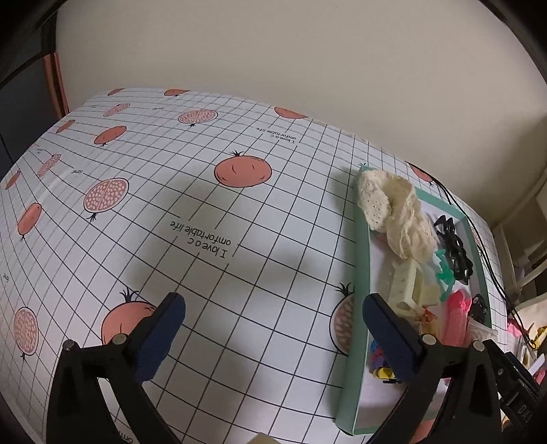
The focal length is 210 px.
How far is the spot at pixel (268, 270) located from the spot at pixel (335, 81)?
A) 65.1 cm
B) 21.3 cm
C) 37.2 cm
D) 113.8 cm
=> C
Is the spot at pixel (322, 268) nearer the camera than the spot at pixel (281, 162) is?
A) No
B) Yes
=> B
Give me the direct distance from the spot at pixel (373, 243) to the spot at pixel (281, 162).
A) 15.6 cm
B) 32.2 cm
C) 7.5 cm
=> A
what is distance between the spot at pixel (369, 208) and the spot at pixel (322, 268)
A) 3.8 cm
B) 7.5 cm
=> B
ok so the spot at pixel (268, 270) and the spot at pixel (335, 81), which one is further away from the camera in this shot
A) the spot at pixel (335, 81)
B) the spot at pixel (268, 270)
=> A
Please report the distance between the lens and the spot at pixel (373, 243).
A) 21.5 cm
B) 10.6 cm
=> A
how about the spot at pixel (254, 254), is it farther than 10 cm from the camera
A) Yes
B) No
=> A
